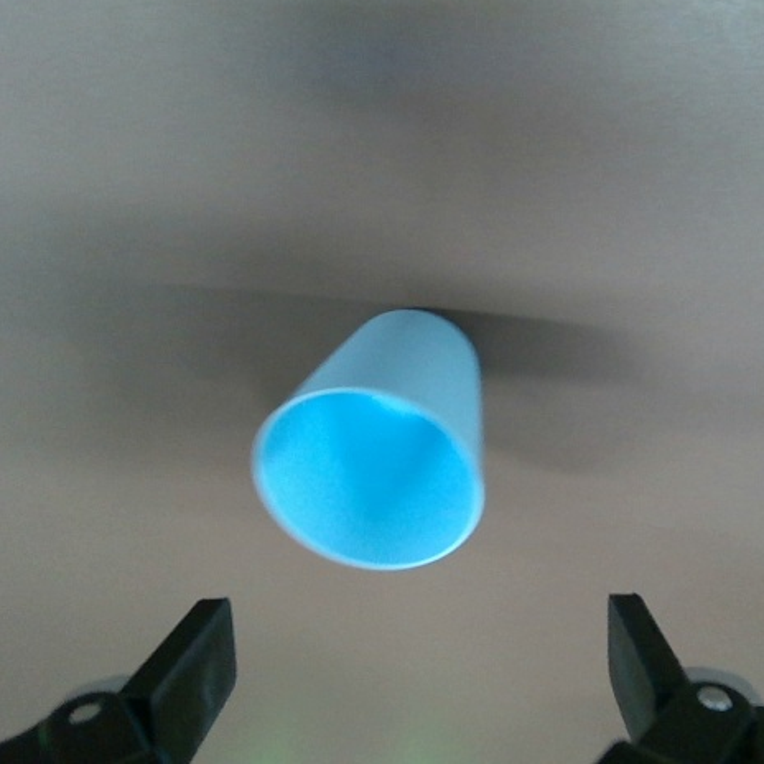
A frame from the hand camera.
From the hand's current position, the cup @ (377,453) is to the left.
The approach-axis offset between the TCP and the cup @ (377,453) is 4.4in.
